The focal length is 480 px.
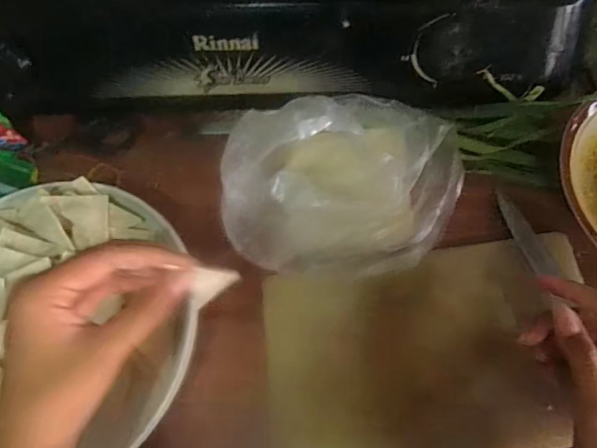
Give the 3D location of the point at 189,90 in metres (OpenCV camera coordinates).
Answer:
(-0.088, -0.112, 0.395)

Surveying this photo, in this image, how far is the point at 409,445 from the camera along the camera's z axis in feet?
1.132

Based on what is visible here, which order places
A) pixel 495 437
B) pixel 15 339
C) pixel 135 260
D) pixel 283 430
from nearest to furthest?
pixel 15 339, pixel 135 260, pixel 495 437, pixel 283 430

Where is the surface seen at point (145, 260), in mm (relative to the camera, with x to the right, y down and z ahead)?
(-79, 18, 262)

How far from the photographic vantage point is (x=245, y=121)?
0.330 metres

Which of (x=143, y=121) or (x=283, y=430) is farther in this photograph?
(x=143, y=121)

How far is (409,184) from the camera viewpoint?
36.4cm

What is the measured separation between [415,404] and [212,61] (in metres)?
0.302

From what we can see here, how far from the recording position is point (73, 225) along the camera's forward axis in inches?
14.71

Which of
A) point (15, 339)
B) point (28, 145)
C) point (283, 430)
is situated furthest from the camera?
point (28, 145)

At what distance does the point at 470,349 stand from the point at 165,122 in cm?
32.2

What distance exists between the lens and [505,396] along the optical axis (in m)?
0.324

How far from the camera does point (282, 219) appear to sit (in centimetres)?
34.4

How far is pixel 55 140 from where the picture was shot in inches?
17.83

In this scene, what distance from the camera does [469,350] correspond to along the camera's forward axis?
0.338 metres

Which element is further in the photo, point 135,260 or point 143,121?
point 143,121

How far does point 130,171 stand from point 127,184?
0.54 inches

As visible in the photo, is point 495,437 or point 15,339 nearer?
point 15,339

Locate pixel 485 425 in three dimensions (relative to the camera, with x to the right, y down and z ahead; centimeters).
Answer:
(12.9, 13.6, 32.6)

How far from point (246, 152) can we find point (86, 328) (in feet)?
0.475

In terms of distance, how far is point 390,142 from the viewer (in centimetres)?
37.0

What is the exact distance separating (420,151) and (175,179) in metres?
0.209

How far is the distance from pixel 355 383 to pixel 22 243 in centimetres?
26.2
